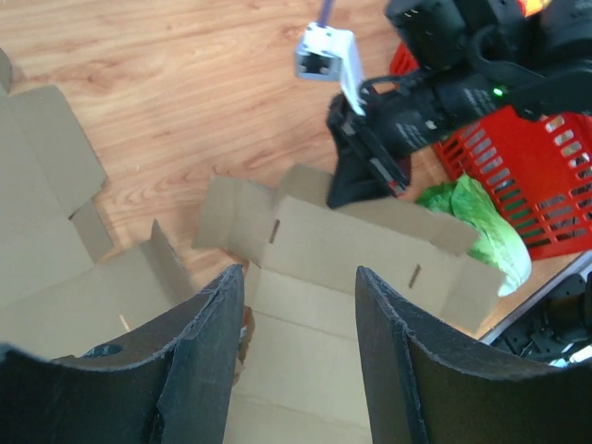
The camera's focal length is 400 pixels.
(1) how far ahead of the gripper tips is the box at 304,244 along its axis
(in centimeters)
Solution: 19.1 centimeters
